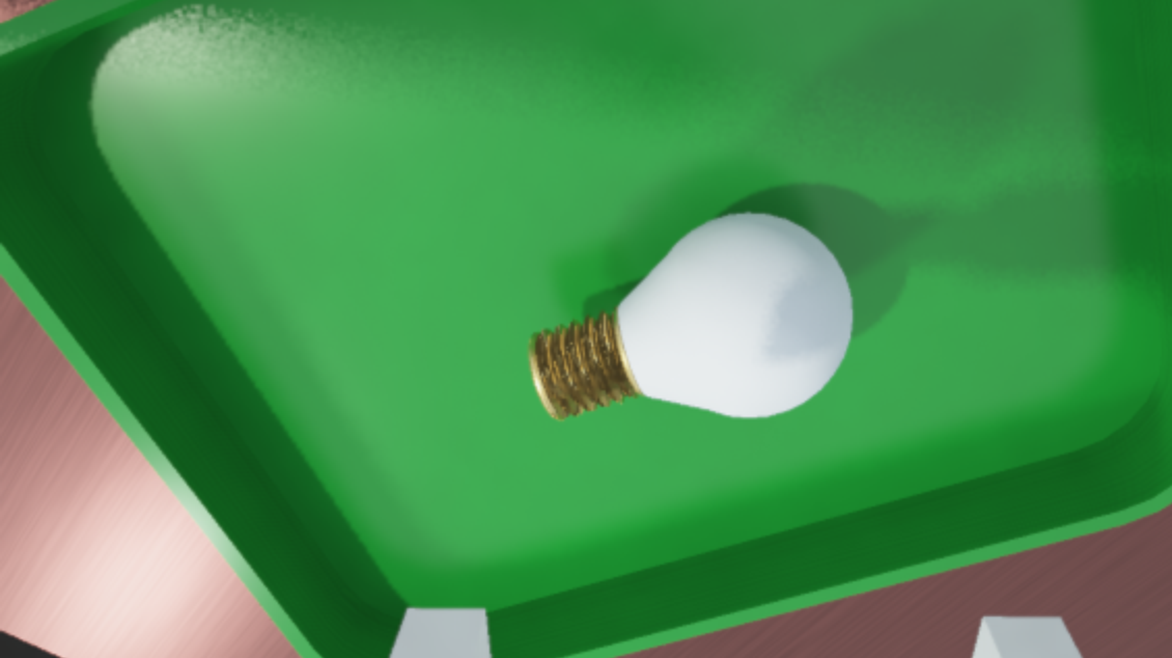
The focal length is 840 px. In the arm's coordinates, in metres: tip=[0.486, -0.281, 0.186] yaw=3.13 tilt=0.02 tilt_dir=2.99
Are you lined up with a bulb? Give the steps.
Bulb: at (710, 326)
Spot straight below the gripper: (696, 325)
Gap right in the image ≈ 0.003 m
Gap up in the image ≈ 0.001 m
Image right, in the arm's axes = (cos(yaw), sin(yaw)) = (cos(3.13), sin(3.13)) = (-1.000, 0.012)
Image up, in the arm's axes = (-sin(yaw), cos(yaw)) = (-0.012, -1.000)
Move = gap right × image right + gap up × image up = 0.003 × (-1.000, 0.012) + 0.001 × (-0.012, -1.000) = (-0.003, -0.001) m
Target = tip + move = (0.486, -0.281) + (-0.003, -0.001) = (0.483, -0.282) m
Distance to move = √((-0.003)² + (-0.001)²) = 0.003 m
Lined up (within 0.02 m)? 0.003 < 0.02, so yes
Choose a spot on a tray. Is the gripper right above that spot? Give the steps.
Tray: at (583, 108)
Spot straight below the gripper: (696, 325)
Gap right in the image ≈ -0.029 m
Gap up in the image ≈ 0.040 m
Image right, in the arm's axes = (cos(yaw), sin(yaw)) = (cos(3.13), sin(3.13)) = (-1.000, 0.012)
Image up, in the arm's axes = (-sin(yaw), cos(yaw)) = (-0.012, -1.000)
Move = gap right × image right + gap up × image up = -0.029 × (-1.000, 0.012) + 0.040 × (-0.012, -1.000) = (0.029, -0.040) m
Target = tip + move = (0.486, -0.281) + (0.029, -0.040) = (0.515, -0.321) m
Distance to move = √(0.029² + (-0.040)²) = 0.049 m
Lined up (within 0.02 m)? 0.049 ≥ 0.02, so no
